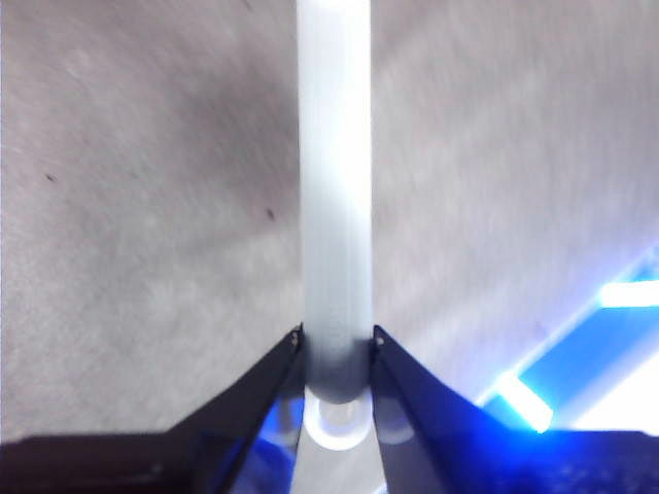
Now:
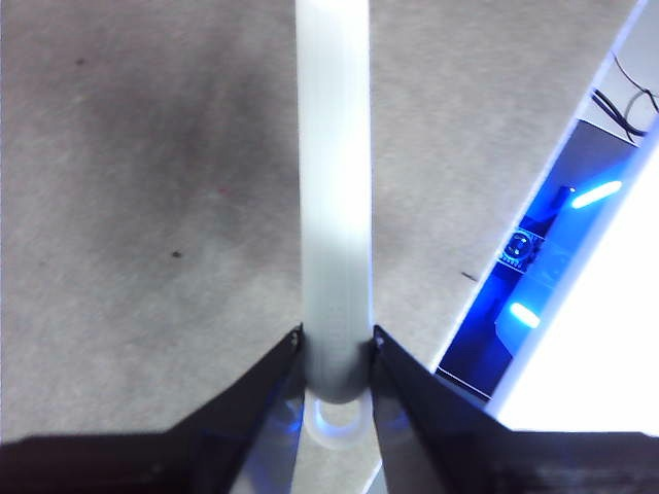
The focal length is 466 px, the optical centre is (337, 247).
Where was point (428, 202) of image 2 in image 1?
[528, 253]
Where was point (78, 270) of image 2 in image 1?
[167, 192]
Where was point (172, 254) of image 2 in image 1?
[266, 211]
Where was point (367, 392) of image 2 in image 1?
moved
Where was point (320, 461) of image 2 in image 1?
[336, 460]
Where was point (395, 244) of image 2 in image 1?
[483, 280]
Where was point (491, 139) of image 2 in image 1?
[606, 217]
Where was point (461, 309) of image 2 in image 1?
[522, 363]
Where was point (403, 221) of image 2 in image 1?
[497, 262]
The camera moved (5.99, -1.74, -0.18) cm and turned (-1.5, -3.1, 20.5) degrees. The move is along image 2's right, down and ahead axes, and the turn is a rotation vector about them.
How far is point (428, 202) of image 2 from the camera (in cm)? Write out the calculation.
Same point in image 1: (528, 253)
Lens distortion: small
With the camera's turn undone = (528, 253) rotated by (1.5, 3.1, -20.5) degrees = (545, 168)
Parallax in x = 545 − 428 = 117 px
Pixels from centre = 545 − 337 = 208 px
Depth = (focal length × move right − pixels from centre × move ahead) / parallax = (466 × 5.99 − 208 × (-0.18)) / 117 = (2791.34 − (-37.44)) / 117 = 2828.78 / 117 = 24.2 cm
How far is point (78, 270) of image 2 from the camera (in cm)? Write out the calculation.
Same point in image 1: (167, 192)
Lens distortion: small
With the camera's turn undone = (167, 192) rotated by (1.5, 3.1, -20.5) degrees = (184, 239)
Parallax in x = 184 − 78 = 106 px
Pixels from centre = 184 − 337 = -153 px
Depth = (focal length × move right − pixels from centre × move ahead) / parallax = (466 × 5.99 − (-153) × (-0.18)) / 106 = (2791.34 − 27.54) / 106 = 2763.8 / 106 = 26.1 cm
